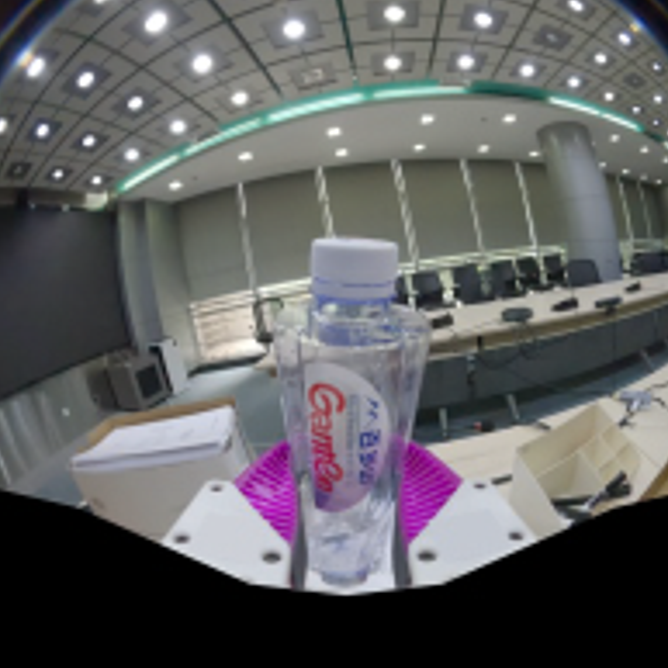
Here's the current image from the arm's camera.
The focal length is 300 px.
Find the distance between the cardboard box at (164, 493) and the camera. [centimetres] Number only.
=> 33
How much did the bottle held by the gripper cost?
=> I can't tell the bottle's price from the photo.
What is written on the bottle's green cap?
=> The cap is white, not green, and no writing is visible on it.
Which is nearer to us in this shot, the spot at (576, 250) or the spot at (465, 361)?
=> spot at (465, 361)
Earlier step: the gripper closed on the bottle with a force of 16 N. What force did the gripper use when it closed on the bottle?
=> The gripper closed on the bottle with a force of 16 N.
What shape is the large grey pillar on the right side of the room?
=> Round, like a cylinder
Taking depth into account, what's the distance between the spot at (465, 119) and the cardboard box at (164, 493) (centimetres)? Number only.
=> 443
